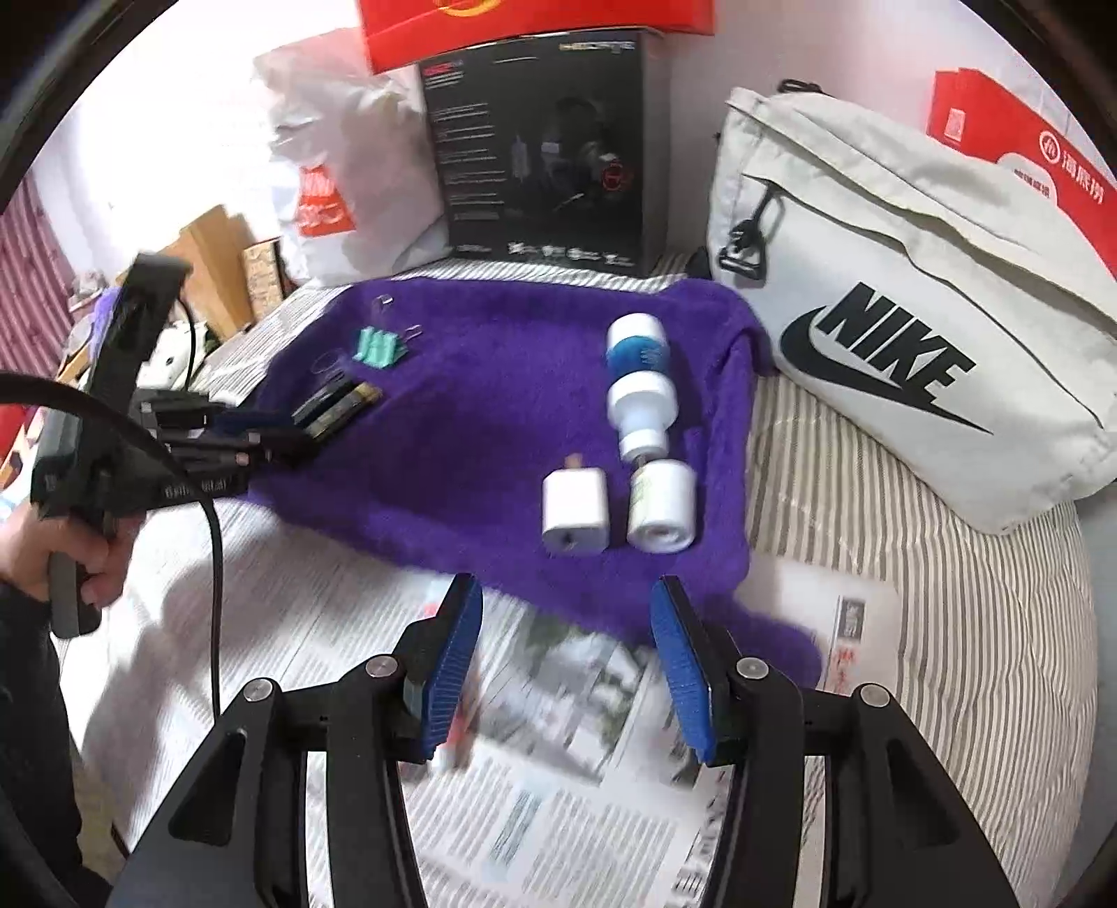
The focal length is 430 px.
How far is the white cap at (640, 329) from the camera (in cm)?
26.6
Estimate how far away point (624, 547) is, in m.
0.197
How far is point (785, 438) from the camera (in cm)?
23.8
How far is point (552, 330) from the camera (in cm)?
29.9
